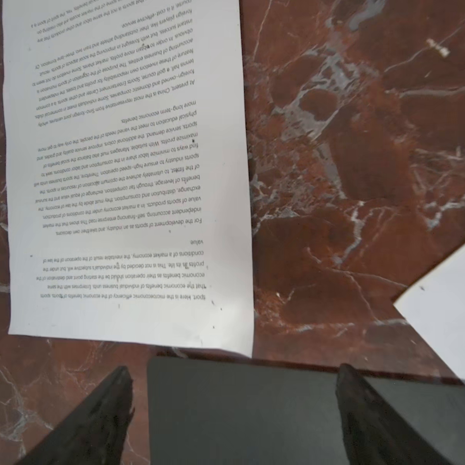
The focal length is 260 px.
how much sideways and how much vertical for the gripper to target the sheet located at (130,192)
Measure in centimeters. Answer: 7.0 centimeters left; 2.9 centimeters up
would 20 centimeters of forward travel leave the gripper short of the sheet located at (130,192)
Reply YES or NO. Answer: NO
